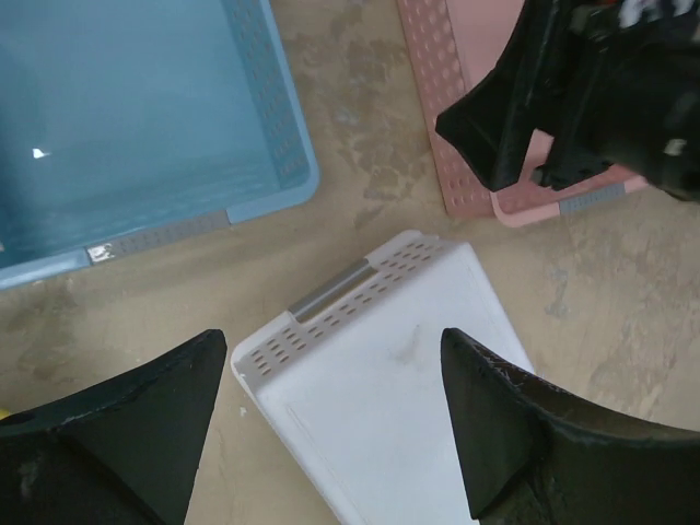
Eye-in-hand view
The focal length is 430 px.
### Depth estimate for the spot at pixel (196, 381), please.
Approximately 11.9 cm.

### which one is more distant the spot at pixel (142, 101) or the spot at pixel (430, 95)
The spot at pixel (430, 95).

### The spot at pixel (494, 39) is less than 80 cm from camera, true? (Y/N)
Y.

### Compute the depth difference, the spot at pixel (613, 358) minus the spot at pixel (265, 258).
Approximately 14.5 cm.

### Has the spot at pixel (111, 245) got more than 50 cm of space between it and the camera? (Y/N)
N.

